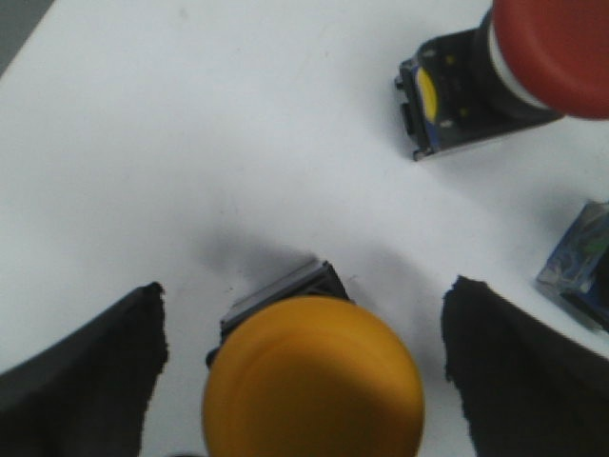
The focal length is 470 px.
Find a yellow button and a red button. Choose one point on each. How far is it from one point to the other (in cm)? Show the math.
Yellow button: at (314, 382), depth ≈ 7.7 cm
Red button: at (547, 52), depth ≈ 8.3 cm
Difference in the image plane ≈ 7.0 cm
Depth difference = 8.3 - 7.7 = 0.6 cm
Straight-line distance = √(difference in the image plane² + depth difference²) = √(7.0² + 0.6²) = 7.0 cm
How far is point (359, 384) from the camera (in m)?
0.08
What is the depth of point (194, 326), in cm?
15.1
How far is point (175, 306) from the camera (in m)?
0.15
